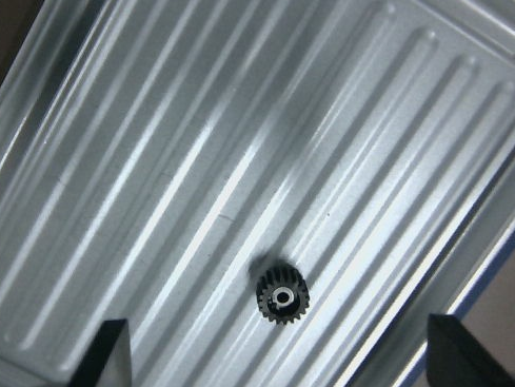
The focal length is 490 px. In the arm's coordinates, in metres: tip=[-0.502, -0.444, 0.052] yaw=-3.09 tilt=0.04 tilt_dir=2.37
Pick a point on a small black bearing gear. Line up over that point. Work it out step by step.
Small black bearing gear: at (282, 294)
Spot straight below the gripper: (264, 275)
Error right in the picture: about 0.008 m
Error up in the picture: about -0.008 m
Picture right, in the arm's axes = (cos(yaw), sin(yaw)) = (cos(-3.09), sin(-3.09)) = (-0.999, -0.052)
Picture up, in the arm's axes = (-sin(yaw), cos(yaw)) = (0.052, -0.999)
Move = error right * picture right + error up * picture up = 0.008 * (-0.999, -0.052) + (-0.008) * (0.052, -0.999) = (-0.008, 0.008) m
New position = tip + move = (-0.502, -0.444) + (-0.008, 0.008) = (-0.510, -0.436) m
Length of the move = sqrt((-0.008)^2 + 0.008^2) = 0.011 m
Lined up already (within 0.02 m)? 0.011 < 0.02, so yes
